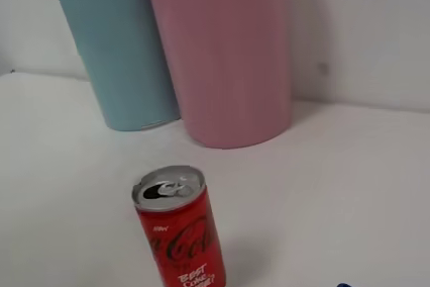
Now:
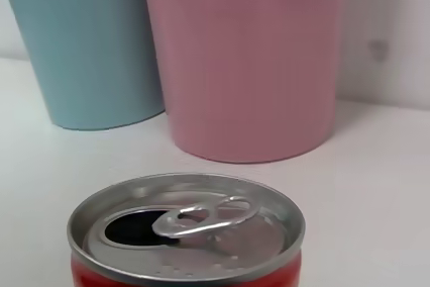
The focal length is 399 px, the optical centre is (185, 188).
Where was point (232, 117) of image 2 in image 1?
[218, 120]
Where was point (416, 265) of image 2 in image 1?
[309, 198]
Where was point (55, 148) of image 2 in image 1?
[111, 143]
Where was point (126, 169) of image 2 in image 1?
[156, 155]
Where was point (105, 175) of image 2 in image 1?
[143, 159]
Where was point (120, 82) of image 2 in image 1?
[151, 98]
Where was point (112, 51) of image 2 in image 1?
[145, 79]
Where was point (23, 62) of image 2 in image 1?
[80, 79]
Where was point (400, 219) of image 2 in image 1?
[310, 176]
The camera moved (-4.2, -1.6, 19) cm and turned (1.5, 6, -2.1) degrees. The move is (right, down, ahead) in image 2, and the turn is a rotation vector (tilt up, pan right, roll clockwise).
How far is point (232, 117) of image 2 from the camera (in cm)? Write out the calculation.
Same point in image 1: (218, 120)
Lens distortion: small
Without the rotation = (218, 120) rotated by (-1.5, -6, 2.1) degrees = (178, 131)
Shift in x = 178 - 232 = -54 px
Pixels from centre = 178 - 185 = -7 px
Depth = (focal length * move right - pixels from centre * move ahead) / shift = (399 * (-4.2) - (-7) * 19) / (-54) = (-1675.8 - (-133)) / (-54) = -1542.8 / (-54) = 28.6 cm
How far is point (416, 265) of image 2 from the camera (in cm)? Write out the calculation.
Same point in image 1: (309, 198)
Lens distortion: small
Without the rotation = (309, 198) rotated by (-1.5, -6, 2.1) degrees = (264, 212)
Shift in x = 264 - 416 = -152 px
Pixels from centre = 264 - 185 = 79 px
Depth = (focal length * move right - pixels from centre * move ahead) / shift = (399 * (-4.2) - 79 * 19) / (-152) = (-1675.8 - 1501) / (-152) = -3176.8 / (-152) = 20.9 cm
